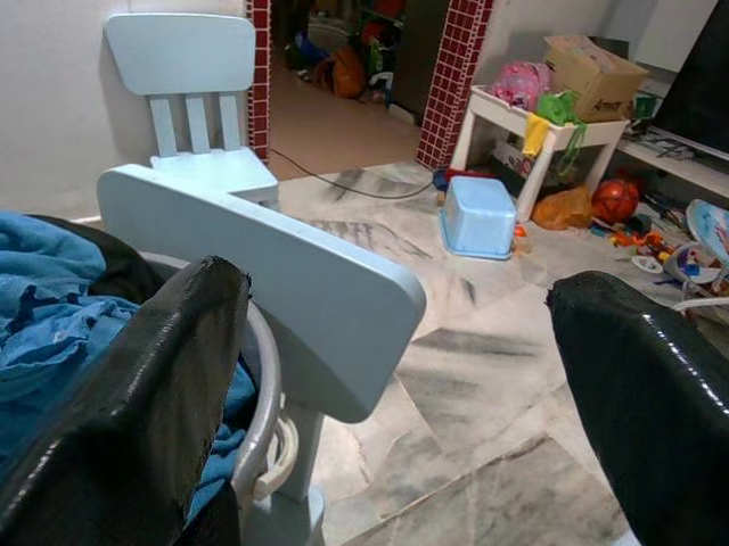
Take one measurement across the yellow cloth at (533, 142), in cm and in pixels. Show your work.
Actual size ≈ 15.3 cm
Edges: (531, 158), (539, 116)
Apparent size = sqrt((539 - 531)^2 + (158 - 116)^2) = 43 px
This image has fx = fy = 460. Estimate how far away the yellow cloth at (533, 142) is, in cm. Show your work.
Depth = focal length * actual size / apparent size = 460 * 15.3 / 43 = 163.7 cm
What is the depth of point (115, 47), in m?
1.149
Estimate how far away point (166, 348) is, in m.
0.065
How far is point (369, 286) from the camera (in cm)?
40.2
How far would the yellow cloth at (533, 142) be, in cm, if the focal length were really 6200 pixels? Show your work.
Depth = focal length * actual size / apparent size = 6200 * 15.3 / 43 = 2206.0 cm
